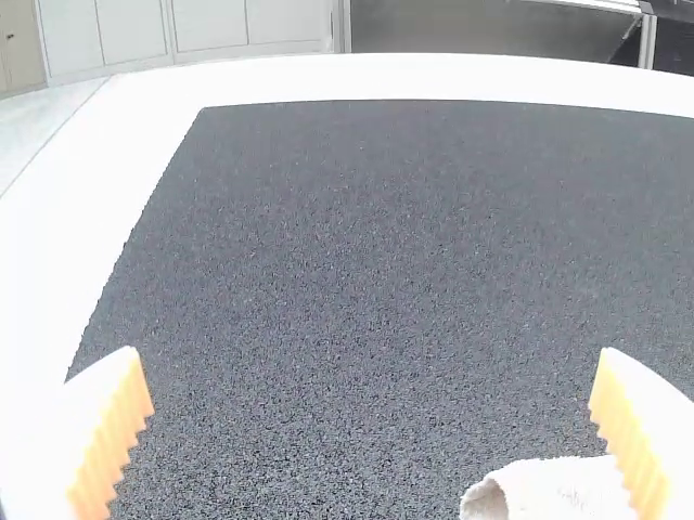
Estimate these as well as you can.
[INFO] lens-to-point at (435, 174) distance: 58.7 cm
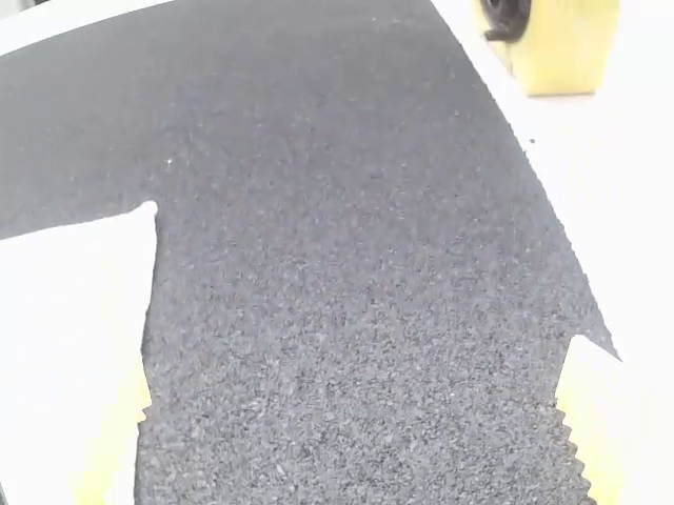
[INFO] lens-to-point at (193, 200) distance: 37.3 cm
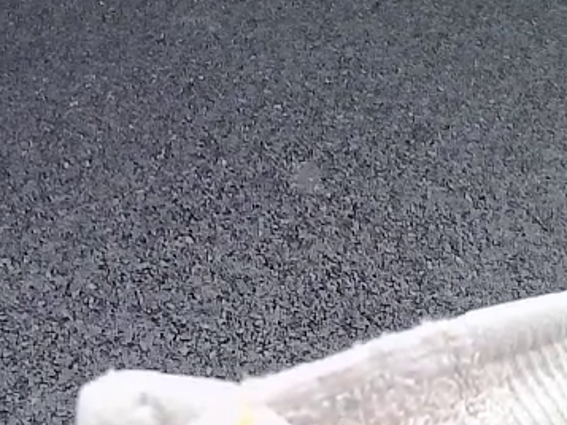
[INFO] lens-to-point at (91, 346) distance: 24.9 cm
